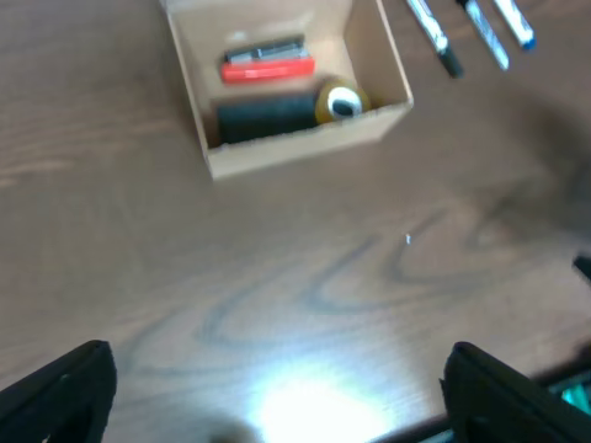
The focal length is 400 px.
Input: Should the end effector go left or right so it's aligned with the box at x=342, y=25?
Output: Right for the box at x=342, y=25.
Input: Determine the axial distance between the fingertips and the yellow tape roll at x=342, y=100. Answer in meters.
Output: 0.357 m.
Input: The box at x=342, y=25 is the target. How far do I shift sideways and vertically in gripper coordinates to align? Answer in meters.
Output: It's 0.073 m right and 0.074 m up in the gripper's frame.
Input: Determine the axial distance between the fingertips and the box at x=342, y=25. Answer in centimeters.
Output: About 42.3 cm along the axis.
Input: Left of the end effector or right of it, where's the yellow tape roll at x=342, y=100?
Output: Right!
